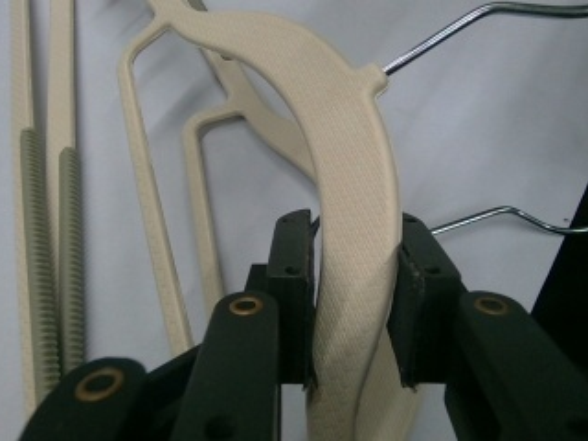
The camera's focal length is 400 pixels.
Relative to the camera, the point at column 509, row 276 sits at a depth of 12.7 cm.
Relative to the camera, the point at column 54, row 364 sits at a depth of 12.7 cm.
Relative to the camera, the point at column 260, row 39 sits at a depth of 9.6 cm.
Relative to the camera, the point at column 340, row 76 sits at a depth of 8.6 cm.
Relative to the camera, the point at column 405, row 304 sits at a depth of 7.5 cm.
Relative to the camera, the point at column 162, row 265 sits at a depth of 14.0 cm.
